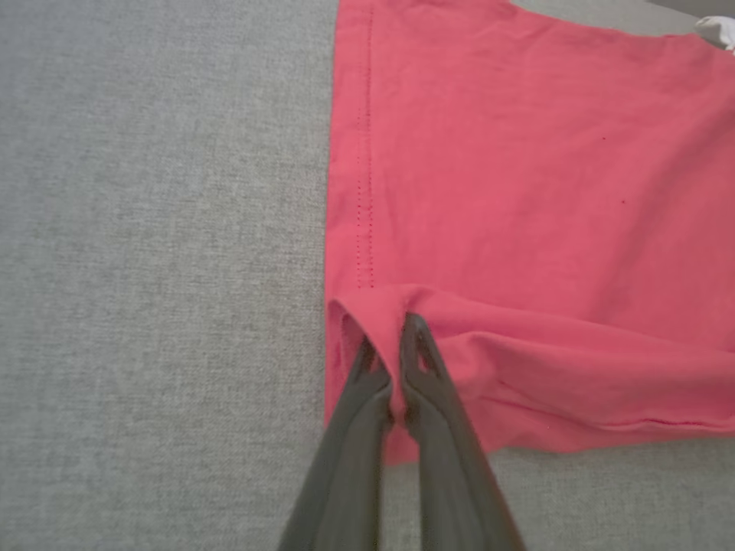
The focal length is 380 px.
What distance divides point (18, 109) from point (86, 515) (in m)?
0.152

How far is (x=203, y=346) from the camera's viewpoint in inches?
4.93

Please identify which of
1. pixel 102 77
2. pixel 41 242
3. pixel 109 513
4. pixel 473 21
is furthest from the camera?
pixel 473 21

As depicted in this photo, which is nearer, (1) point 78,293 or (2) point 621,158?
(1) point 78,293

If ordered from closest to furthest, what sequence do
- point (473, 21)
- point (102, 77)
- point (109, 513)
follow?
point (109, 513) < point (102, 77) < point (473, 21)

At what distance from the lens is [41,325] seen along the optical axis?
123 mm

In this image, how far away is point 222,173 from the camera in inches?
5.85

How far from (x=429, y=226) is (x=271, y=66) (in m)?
0.102

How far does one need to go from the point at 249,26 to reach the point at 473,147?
12.0 centimetres

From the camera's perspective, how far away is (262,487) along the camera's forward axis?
11.4 centimetres

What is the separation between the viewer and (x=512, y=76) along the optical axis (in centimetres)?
18.5

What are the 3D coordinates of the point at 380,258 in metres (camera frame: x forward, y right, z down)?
(0.139, 0.005, -0.006)

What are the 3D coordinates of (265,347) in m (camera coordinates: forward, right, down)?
(0.127, -0.034, 0.024)

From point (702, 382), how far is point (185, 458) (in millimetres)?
179

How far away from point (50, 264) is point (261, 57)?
119 millimetres

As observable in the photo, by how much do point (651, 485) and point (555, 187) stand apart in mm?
126

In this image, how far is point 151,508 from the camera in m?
0.109

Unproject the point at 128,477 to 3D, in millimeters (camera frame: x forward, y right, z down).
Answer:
(111, -71, 60)

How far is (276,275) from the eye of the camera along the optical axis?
13.6cm

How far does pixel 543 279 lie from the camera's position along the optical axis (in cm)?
14.5

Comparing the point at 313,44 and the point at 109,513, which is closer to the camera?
the point at 109,513

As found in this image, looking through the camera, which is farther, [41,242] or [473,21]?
[473,21]

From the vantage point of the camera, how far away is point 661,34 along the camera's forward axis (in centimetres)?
23.1
